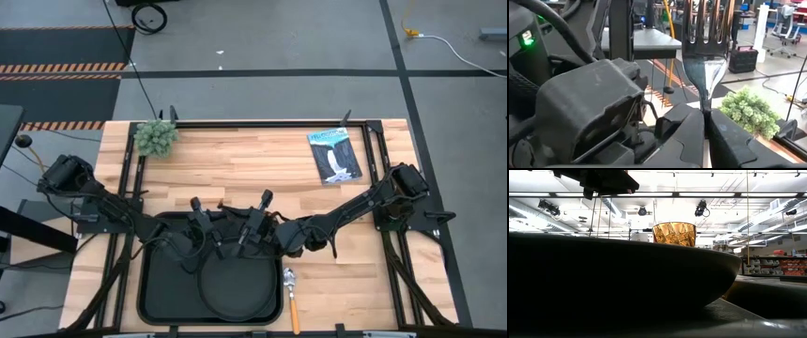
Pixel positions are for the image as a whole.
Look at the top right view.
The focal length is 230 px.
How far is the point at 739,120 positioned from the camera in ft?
1.62

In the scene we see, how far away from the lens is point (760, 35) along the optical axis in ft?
14.47

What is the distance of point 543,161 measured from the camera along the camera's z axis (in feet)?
0.48

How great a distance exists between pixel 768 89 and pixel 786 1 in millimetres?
3027

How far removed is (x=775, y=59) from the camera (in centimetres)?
474.1

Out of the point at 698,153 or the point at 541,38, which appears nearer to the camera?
the point at 698,153

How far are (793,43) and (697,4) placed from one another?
19.896ft

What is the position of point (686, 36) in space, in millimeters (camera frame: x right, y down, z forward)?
(14, -23, 109)

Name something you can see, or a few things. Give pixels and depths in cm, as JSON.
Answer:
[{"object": "fork", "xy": [705, 49], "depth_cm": 10.8}]

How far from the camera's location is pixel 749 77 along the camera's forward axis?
11.990 ft

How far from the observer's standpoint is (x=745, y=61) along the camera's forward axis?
3779 mm

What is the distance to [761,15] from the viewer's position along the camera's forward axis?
4322mm

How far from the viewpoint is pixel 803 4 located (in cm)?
472.4

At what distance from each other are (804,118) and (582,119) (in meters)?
2.84

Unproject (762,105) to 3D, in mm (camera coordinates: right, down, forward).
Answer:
(240, 51, 497)

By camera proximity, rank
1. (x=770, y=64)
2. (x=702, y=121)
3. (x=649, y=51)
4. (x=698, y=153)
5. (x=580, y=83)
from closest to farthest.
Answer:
(x=698, y=153) < (x=702, y=121) < (x=580, y=83) < (x=649, y=51) < (x=770, y=64)

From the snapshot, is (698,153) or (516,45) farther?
(516,45)
